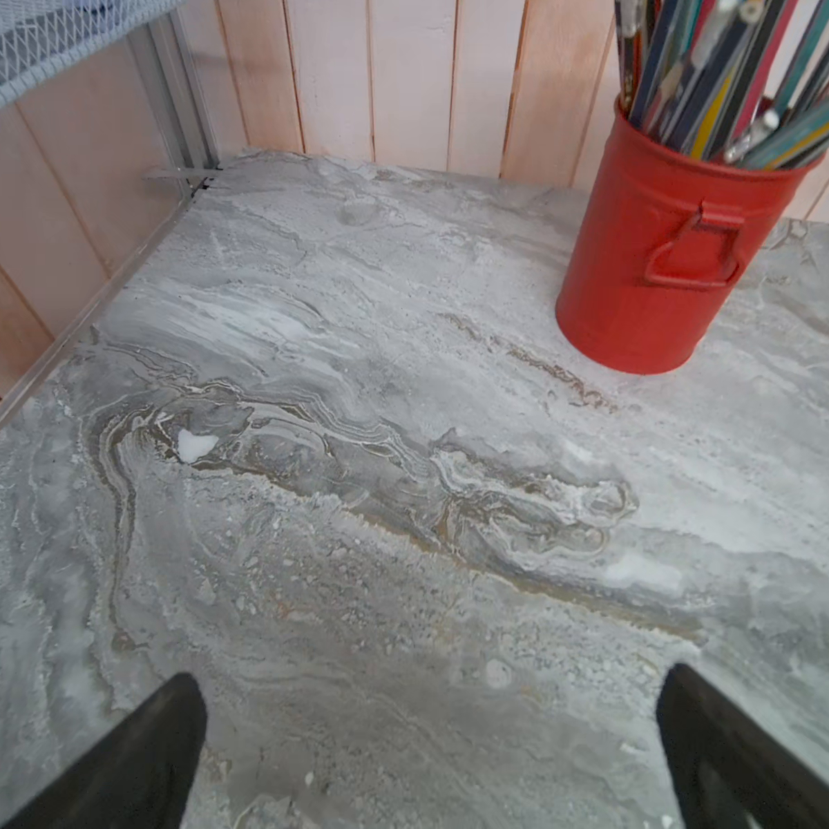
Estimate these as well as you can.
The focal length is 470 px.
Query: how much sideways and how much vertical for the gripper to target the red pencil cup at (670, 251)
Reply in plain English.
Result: 11.7 cm to the right and 5.9 cm up to line up with the red pencil cup at (670, 251).
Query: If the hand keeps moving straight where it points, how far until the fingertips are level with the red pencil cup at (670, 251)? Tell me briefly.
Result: About 17.0 cm, forward only.
